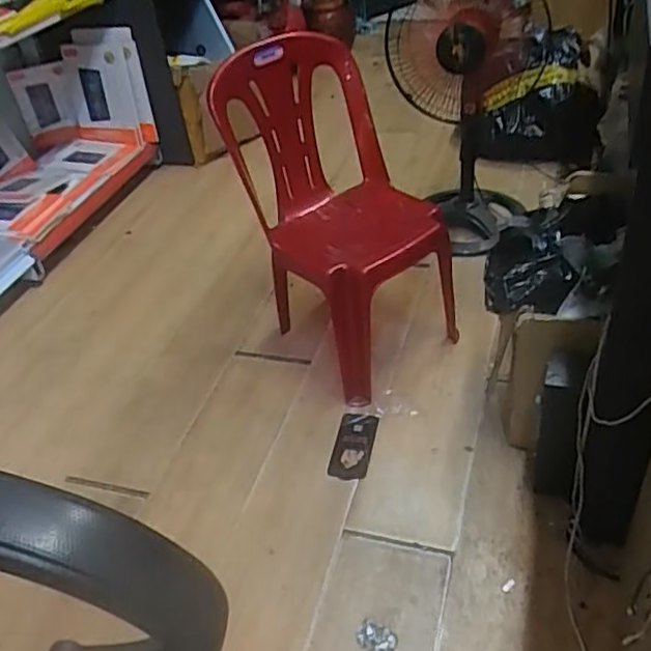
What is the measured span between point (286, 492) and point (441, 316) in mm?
536

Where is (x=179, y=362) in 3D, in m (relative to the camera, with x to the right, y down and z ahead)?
(-0.325, 0.082, 1.474)

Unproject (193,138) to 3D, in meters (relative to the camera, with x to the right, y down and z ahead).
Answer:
(-0.436, -0.617, 2.180)

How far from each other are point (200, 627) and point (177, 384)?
1007 mm

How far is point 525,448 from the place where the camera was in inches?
45.92

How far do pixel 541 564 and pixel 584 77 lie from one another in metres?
1.291

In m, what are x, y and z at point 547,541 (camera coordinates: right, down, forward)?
(0.352, 0.342, 1.047)

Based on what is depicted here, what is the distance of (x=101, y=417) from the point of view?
55.77 inches

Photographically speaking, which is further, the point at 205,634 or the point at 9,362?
the point at 9,362

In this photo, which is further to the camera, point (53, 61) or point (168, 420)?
point (53, 61)

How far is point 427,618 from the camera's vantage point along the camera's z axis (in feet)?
3.240

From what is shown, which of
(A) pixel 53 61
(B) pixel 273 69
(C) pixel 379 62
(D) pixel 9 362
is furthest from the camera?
(C) pixel 379 62

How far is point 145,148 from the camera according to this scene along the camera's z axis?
7.327 ft

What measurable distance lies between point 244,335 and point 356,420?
1.353ft

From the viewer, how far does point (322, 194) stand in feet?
4.440

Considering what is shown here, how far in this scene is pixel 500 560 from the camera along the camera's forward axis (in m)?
1.050

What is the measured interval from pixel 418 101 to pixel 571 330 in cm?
66.3

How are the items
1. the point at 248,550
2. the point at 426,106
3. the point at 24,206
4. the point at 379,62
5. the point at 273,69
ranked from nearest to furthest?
1. the point at 248,550
2. the point at 273,69
3. the point at 426,106
4. the point at 24,206
5. the point at 379,62

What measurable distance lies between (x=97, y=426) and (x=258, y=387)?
0.355 m

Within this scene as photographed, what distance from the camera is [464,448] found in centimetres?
120.7

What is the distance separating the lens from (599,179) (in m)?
1.251

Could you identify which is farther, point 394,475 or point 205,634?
point 394,475

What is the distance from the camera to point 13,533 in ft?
1.266
